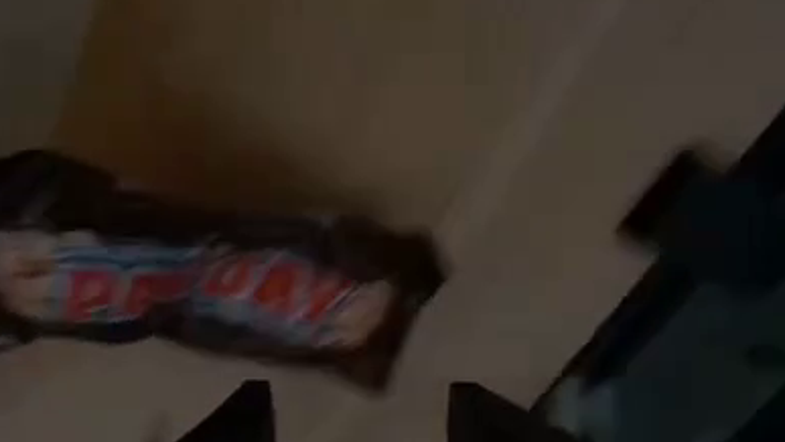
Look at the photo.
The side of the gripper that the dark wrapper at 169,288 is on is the left.
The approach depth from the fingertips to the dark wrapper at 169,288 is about 0.027 metres.
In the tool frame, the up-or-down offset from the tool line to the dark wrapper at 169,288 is 0.011 metres up.
